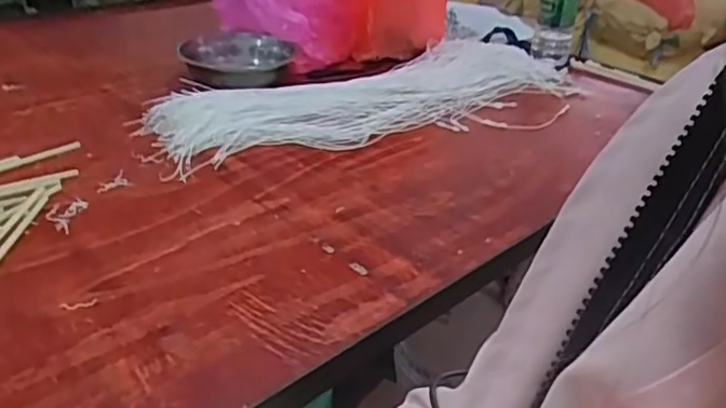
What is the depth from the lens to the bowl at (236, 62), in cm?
88.6
